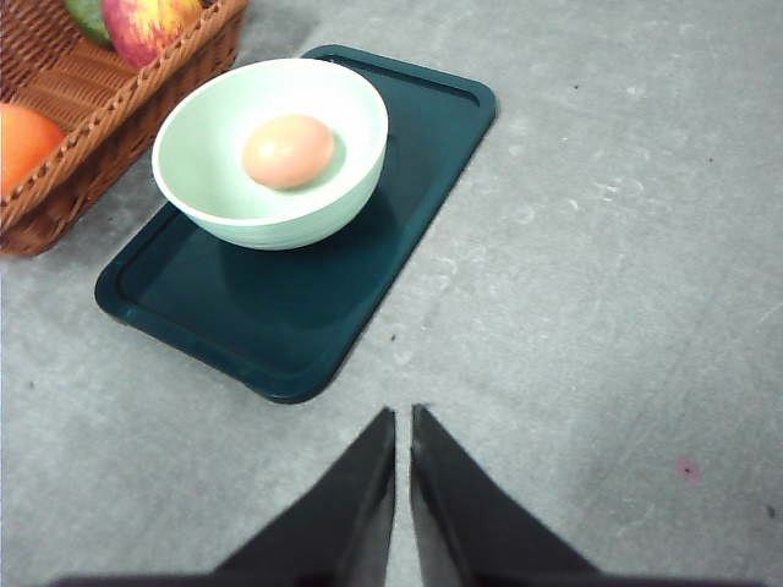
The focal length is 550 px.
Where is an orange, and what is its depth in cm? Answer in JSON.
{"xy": [31, 135], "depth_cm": 33.2}
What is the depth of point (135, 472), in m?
0.28
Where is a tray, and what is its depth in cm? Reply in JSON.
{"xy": [275, 318], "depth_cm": 31.7}
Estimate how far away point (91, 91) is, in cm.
43.0
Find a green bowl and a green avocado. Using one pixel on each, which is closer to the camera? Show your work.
Green bowl: at (202, 177), depth ≈ 33.3 cm
Green avocado: at (93, 18), depth ≈ 41.6 cm
Depths: 33.3 < 41.6
Closer: green bowl
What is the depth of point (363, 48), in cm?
44.9
